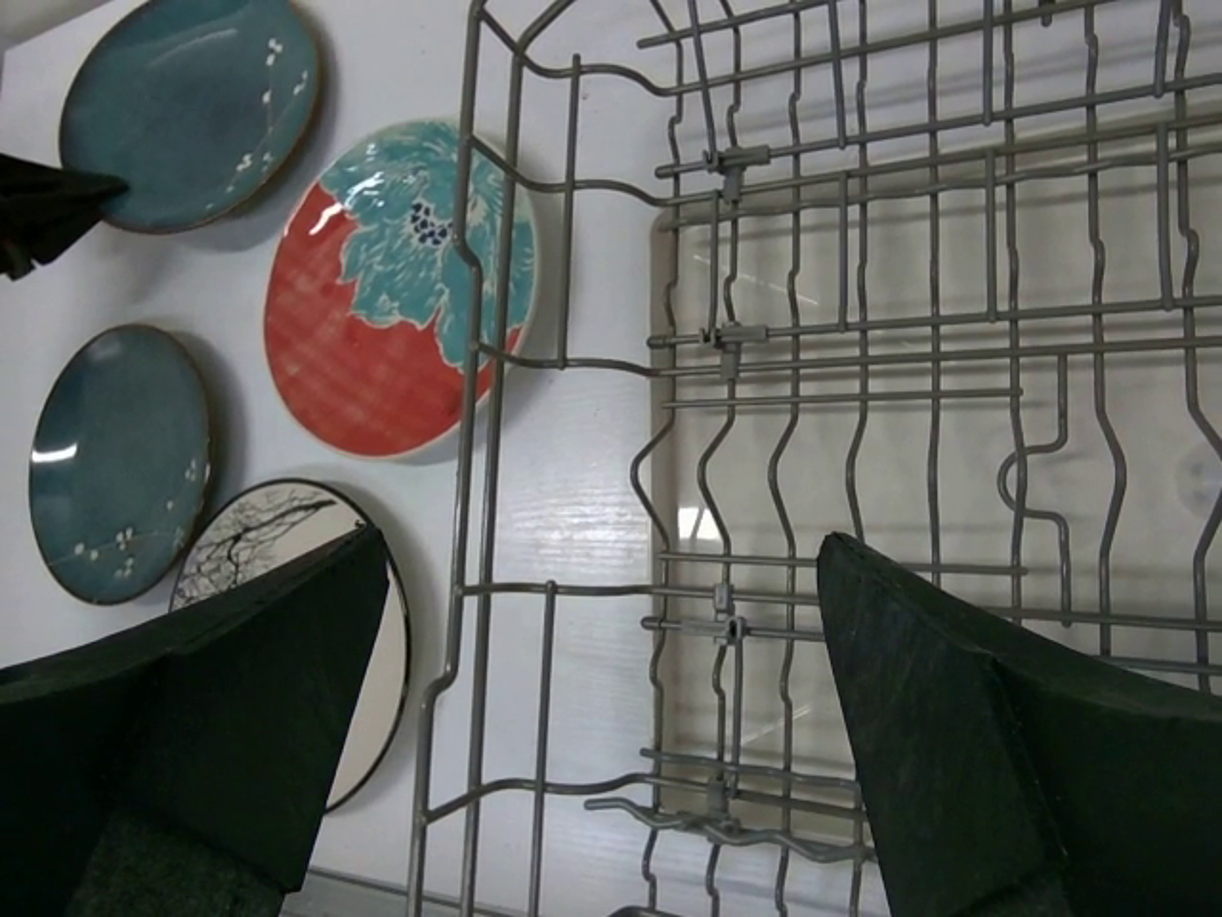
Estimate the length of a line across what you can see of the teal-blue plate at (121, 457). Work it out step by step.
Physical size ≈ 21.0 cm
Opposite edges: (120, 327), (120, 602)
Apparent size = 602 − 327 = 275 px
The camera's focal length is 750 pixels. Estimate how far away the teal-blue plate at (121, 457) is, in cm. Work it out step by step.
Depth = focal length × physical size ÷ apparent size = 750 × 21.0 ÷ 275 = 57.3 cm
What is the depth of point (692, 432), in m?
0.35
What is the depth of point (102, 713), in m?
0.07
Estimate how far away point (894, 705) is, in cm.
10.5
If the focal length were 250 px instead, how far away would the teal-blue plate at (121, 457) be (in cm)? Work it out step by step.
Depth = focal length × physical size ÷ apparent size = 250 × 21.0 ÷ 275 = 19.1 cm
